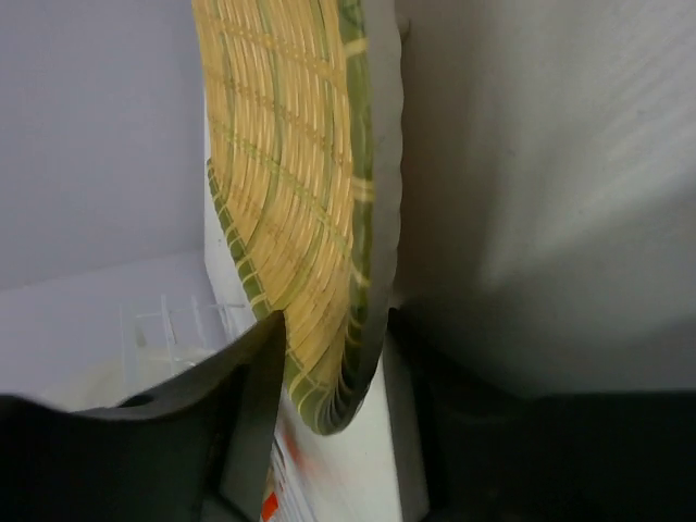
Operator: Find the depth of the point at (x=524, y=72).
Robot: about 78 mm
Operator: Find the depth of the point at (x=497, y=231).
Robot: about 94 mm
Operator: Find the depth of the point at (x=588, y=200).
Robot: about 73 mm
